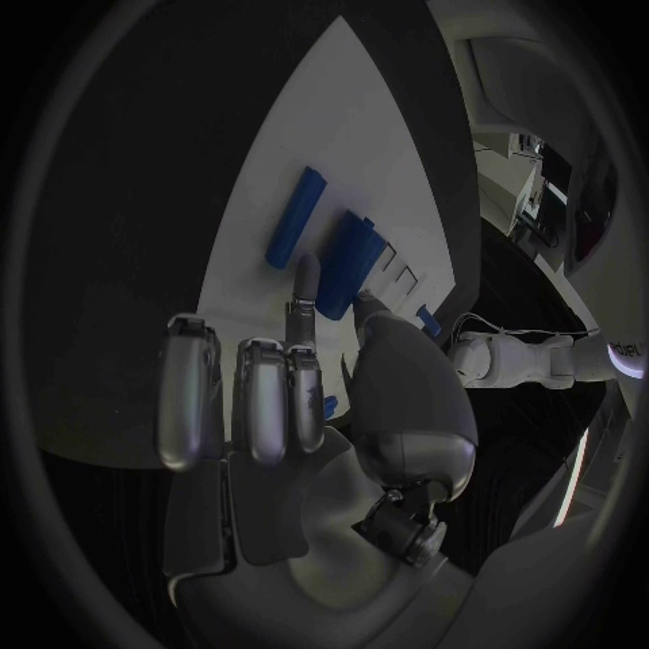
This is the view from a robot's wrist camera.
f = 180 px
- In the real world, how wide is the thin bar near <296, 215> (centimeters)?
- Around 1.4 cm
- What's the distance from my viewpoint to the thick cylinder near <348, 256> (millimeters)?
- Around 113 mm
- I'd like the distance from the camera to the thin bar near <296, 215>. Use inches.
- Around 3.7 in
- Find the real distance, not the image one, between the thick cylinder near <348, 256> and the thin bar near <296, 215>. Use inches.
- Around 1.5 in
